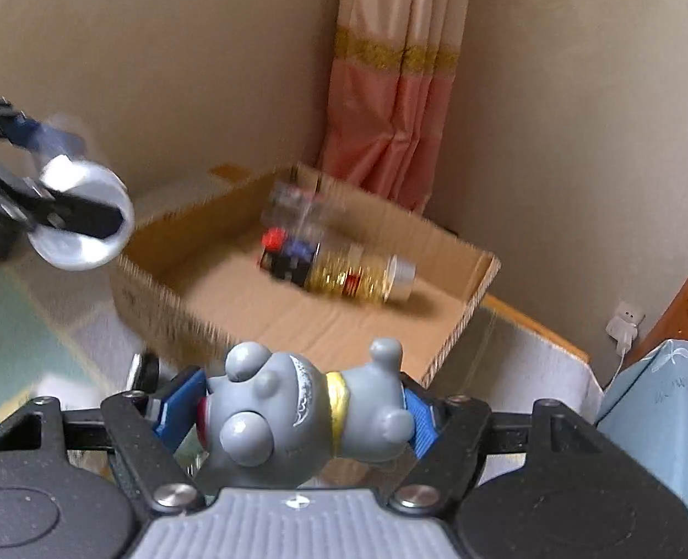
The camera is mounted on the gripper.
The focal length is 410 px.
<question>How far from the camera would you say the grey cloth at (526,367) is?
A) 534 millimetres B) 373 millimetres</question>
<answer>B)</answer>
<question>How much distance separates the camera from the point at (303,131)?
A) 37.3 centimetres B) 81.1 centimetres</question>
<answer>B)</answer>
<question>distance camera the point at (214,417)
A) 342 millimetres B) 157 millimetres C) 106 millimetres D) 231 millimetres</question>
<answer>C)</answer>
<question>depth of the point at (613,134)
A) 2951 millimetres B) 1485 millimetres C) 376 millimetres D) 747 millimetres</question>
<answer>D)</answer>
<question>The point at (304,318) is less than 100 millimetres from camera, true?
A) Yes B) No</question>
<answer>B)</answer>
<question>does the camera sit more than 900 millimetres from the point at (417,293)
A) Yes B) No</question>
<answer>B)</answer>
